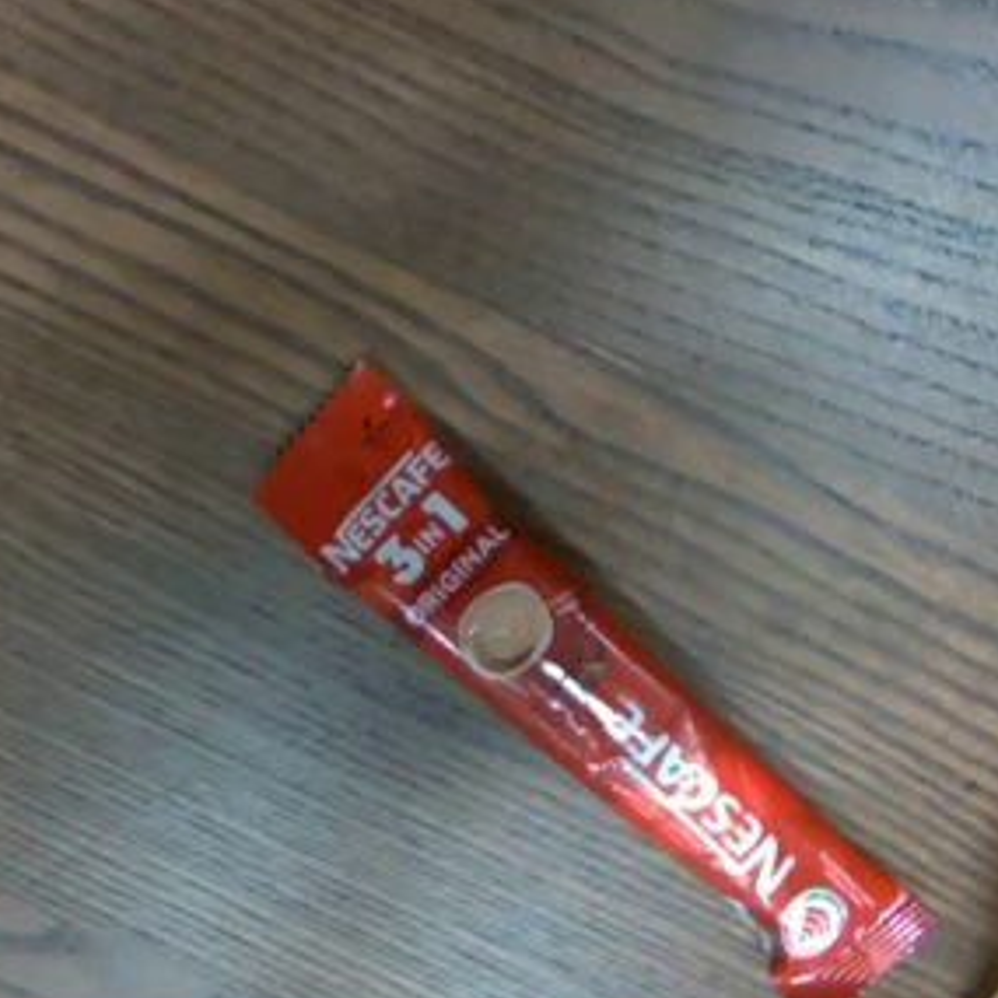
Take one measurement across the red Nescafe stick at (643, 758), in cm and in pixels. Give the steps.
True size ≈ 15.6 cm
Opposite edges: (305, 425), (871, 983)
Apparent size = √((871 - 305)² + (983 - 425)²) = 795 px
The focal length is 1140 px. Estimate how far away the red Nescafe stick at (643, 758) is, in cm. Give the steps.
Depth = focal length · true size / apparent size = 1140 · 15.6 / 795 = 22.4 cm
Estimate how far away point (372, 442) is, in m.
0.208
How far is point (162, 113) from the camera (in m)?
0.201
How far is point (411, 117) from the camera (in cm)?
19.7
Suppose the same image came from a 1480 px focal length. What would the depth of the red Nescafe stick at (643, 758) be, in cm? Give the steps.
Depth = focal length · true size / apparent size = 1480 · 15.6 / 795 = 29.0 cm
